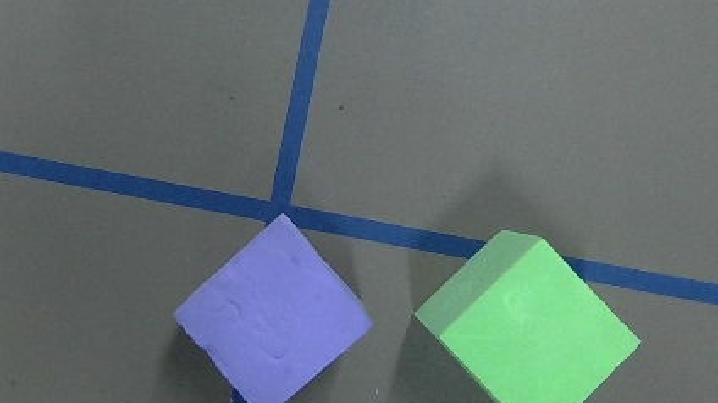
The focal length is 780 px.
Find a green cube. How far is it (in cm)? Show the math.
Position in the image: (525, 325)
Edges: (466, 265), (589, 393)
Span in pixels = √((589 - 466)² + (393 - 265)²) = 178 px
Physical span ≈ 7.5 cm
Depth = focal length · physical span / span in pixels = 780 · 7.5 / 178 = 32.9 cm
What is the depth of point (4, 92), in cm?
38.6
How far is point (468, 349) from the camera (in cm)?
32.0
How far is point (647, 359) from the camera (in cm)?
37.9
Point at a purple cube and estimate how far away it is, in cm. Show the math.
Position in the image: (273, 317)
Edges: (217, 365), (330, 267)
Span in pixels = √((330 - 217)² + (365 - 267)²) = 150 px
Physical span ≈ 6.1 cm
Depth = focal length · physical span / span in pixels = 780 · 6.1 / 150 = 31.7 cm
